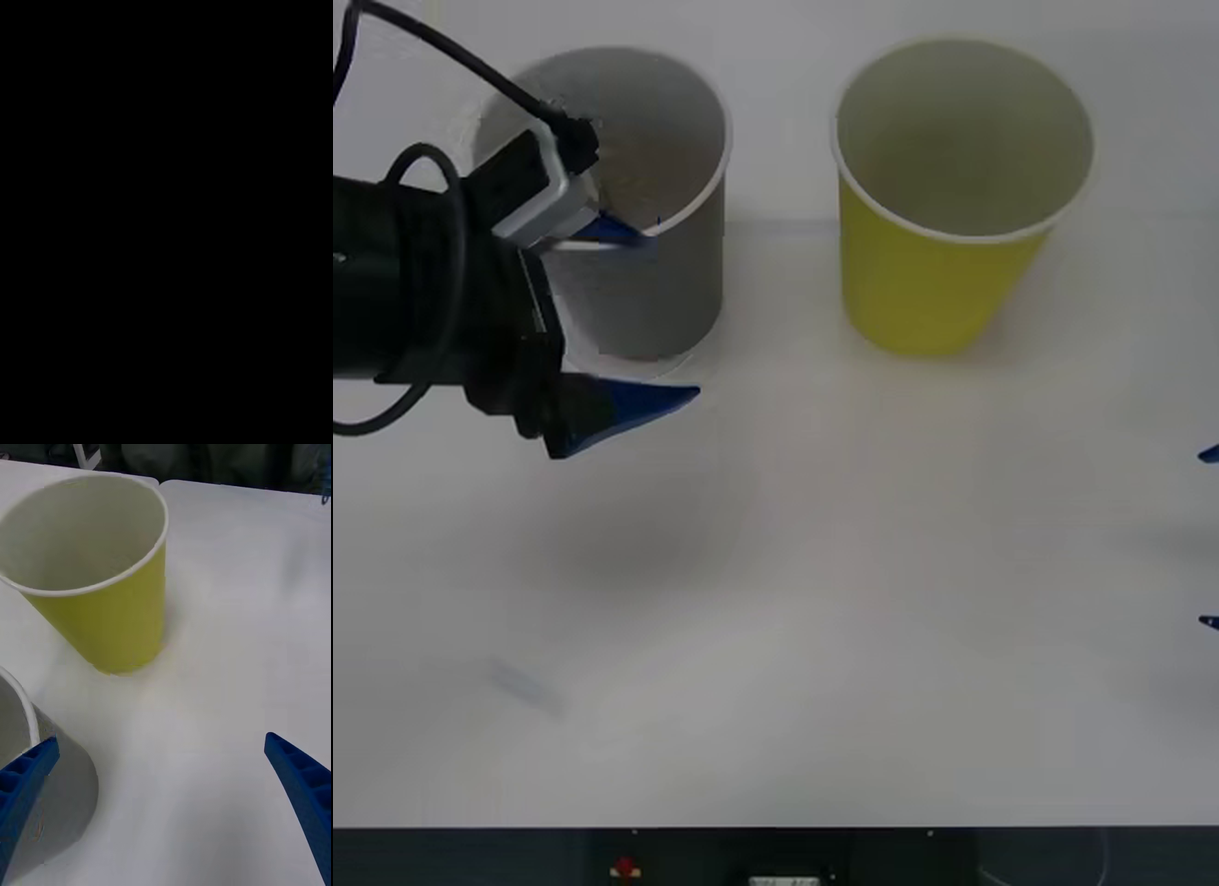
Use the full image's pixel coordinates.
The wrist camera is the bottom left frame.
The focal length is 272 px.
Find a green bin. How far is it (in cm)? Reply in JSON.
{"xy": [110, 617], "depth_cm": 31.2}
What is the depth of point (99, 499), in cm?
36.9
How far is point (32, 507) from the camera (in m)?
0.356
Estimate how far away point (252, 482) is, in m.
0.699
